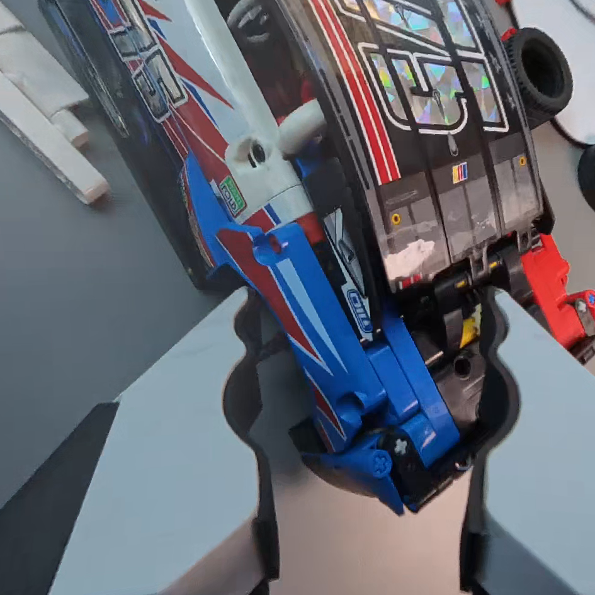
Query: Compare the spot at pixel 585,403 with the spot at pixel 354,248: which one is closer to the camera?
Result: the spot at pixel 585,403
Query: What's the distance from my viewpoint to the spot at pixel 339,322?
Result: approx. 13 centimetres
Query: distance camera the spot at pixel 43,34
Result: approx. 18 centimetres
